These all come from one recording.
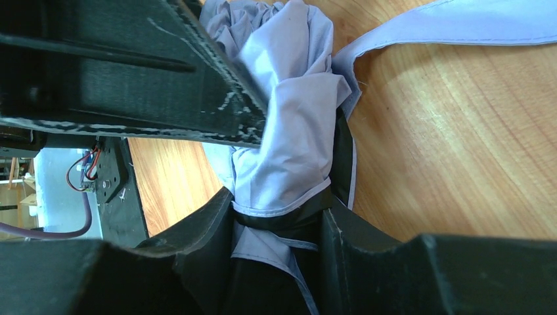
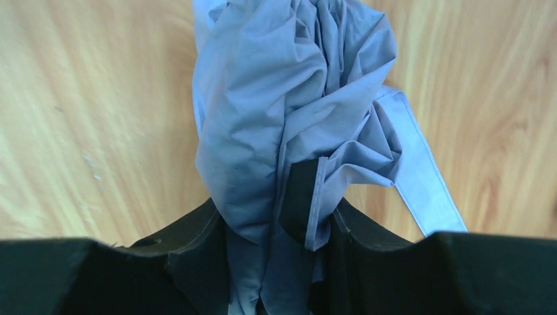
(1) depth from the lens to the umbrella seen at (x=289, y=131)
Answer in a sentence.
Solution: The range from the camera to the umbrella seen at (x=289, y=131) is 3.7 inches.
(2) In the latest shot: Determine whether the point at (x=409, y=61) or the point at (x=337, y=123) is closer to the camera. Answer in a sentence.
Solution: In the depth comparison of the point at (x=409, y=61) and the point at (x=337, y=123), the closer one is the point at (x=337, y=123).
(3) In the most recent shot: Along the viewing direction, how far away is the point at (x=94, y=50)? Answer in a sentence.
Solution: Relative to the camera, the point at (x=94, y=50) sits at a depth of 4.3 inches.
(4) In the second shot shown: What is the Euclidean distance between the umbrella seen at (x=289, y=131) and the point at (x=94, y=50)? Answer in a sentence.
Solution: The estimated distance from the point at (x=94, y=50) to the umbrella seen at (x=289, y=131) is 3.3 inches.
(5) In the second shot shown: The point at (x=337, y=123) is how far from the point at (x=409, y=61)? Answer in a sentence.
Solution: The direct distance between the point at (x=409, y=61) and the point at (x=337, y=123) works out to 2.9 inches.
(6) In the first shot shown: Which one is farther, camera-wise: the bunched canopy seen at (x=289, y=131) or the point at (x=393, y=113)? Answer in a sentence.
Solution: Comparing how far the bunched canopy seen at (x=289, y=131) and the point at (x=393, y=113) are from the camera, the farther is the point at (x=393, y=113).
